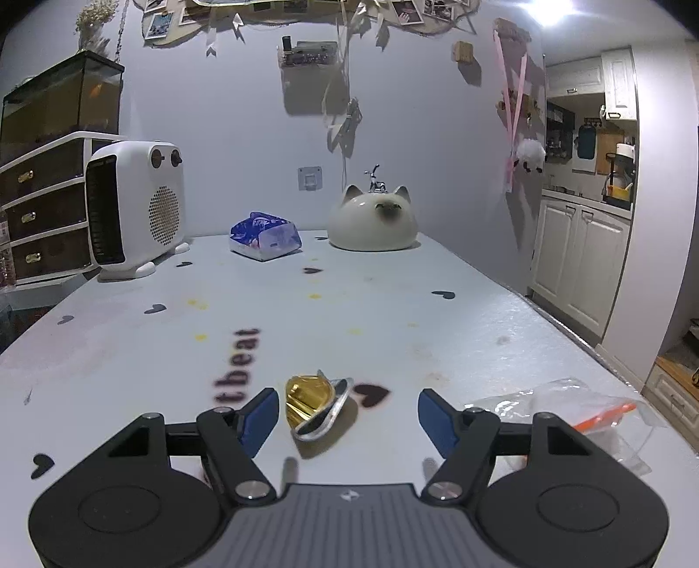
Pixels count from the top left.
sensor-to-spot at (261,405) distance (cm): 11.8
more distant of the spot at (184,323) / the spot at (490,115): spot at (490,115)
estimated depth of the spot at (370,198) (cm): 56.6
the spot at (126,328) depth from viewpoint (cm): 31.0
